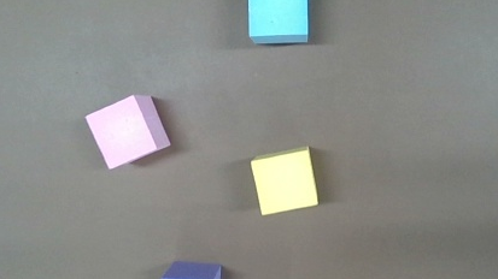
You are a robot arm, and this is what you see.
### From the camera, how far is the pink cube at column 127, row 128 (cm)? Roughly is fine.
51 centimetres.

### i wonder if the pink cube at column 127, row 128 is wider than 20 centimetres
No.

